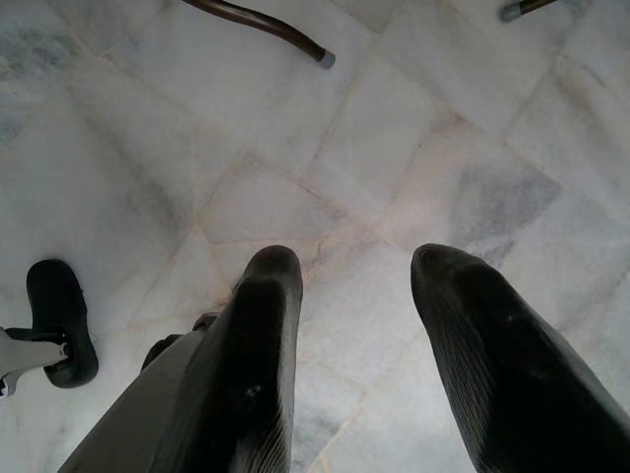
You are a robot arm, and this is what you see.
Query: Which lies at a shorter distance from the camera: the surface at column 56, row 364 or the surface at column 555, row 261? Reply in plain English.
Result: The surface at column 56, row 364 is in front.
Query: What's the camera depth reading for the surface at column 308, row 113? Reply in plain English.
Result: The depth is 0.663m.
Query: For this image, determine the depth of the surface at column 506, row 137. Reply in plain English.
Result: Its depth is about 0.695m.
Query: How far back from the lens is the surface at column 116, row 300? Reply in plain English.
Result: 0.622m.
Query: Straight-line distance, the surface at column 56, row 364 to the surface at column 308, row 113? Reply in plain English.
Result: Roughly 0.541m in a straight line.
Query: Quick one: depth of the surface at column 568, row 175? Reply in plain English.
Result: That's 0.703m.
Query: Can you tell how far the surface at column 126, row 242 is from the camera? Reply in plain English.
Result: Its depth is about 0.627m.
